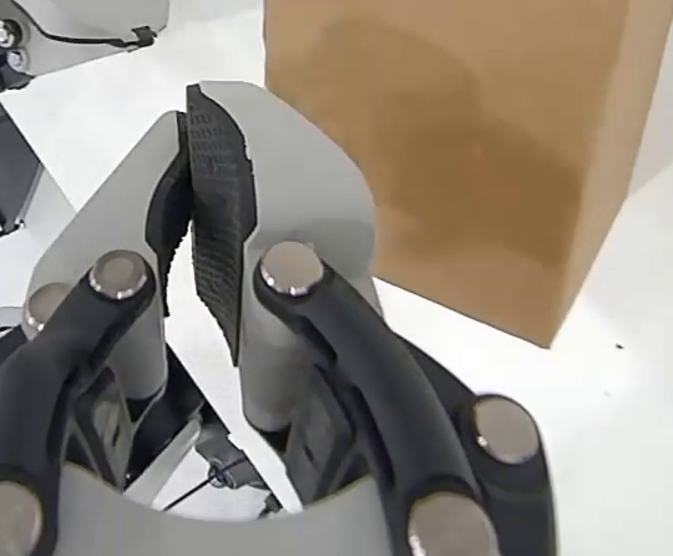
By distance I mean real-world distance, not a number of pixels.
The distance from the point at column 345, row 253 to the point at column 380, row 104 is 0.054 metres.
The point at column 558, row 5 sits 0.107 metres from the camera.
distance from the point at column 558, row 5 to the point at column 647, row 524 is roughly 0.221 metres
